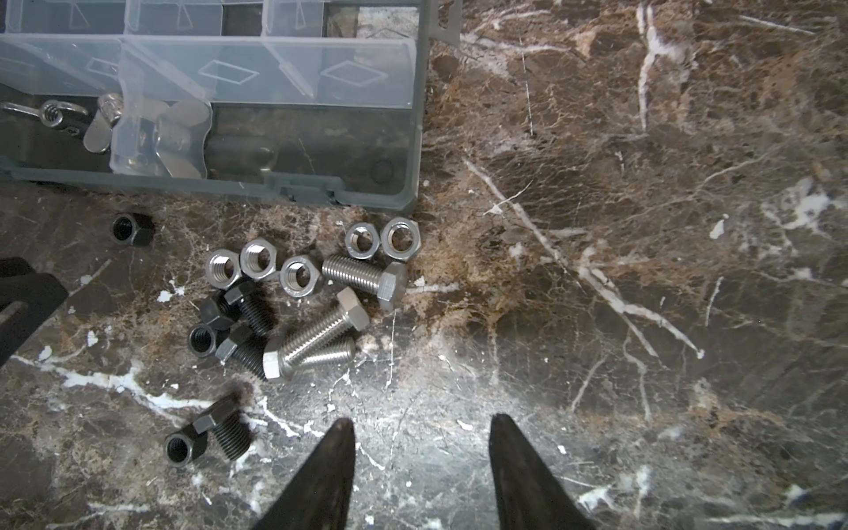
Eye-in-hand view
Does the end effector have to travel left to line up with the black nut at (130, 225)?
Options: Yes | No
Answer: Yes
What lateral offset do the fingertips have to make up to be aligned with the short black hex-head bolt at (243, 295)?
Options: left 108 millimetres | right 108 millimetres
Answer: left 108 millimetres
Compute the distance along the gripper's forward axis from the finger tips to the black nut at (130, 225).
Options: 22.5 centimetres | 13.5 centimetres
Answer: 13.5 centimetres
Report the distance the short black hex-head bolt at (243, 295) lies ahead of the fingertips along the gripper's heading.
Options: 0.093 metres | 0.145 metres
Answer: 0.093 metres
